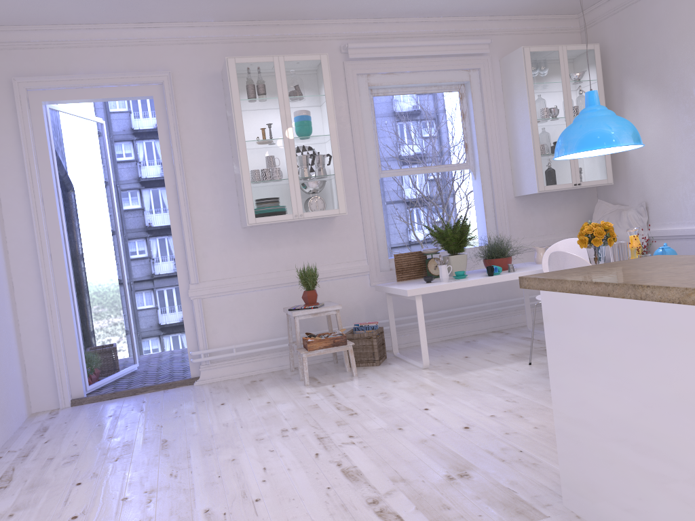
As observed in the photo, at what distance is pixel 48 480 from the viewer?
312 cm

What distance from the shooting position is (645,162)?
5.41 metres

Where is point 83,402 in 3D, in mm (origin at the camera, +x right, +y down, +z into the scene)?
(-2070, 1116, 4724)

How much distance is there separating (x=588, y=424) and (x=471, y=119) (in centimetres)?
422

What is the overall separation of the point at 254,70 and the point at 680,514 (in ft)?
13.4

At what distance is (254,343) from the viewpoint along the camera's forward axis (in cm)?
505

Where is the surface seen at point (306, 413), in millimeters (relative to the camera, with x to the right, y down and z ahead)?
(-256, 955, 3755)

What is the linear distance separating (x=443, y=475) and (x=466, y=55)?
13.9ft

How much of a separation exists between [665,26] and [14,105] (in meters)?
5.25

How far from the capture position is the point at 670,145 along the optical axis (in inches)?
201

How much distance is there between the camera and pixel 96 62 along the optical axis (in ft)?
15.5

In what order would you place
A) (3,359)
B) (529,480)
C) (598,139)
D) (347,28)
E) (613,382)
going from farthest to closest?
(347,28)
(3,359)
(598,139)
(529,480)
(613,382)

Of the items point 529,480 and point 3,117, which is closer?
point 529,480

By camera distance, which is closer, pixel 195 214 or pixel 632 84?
pixel 195 214

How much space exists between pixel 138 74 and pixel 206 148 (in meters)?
0.76

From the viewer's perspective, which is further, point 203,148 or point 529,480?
point 203,148

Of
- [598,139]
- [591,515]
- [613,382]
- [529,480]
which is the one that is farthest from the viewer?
[598,139]

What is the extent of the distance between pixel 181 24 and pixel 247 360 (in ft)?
9.19

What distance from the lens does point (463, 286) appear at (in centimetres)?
453

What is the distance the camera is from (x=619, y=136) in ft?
12.2

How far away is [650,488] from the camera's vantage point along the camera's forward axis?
1761mm

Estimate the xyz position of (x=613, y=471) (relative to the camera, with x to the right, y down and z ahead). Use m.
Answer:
(0.84, 0.67, 1.91)

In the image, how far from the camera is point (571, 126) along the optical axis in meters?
3.92
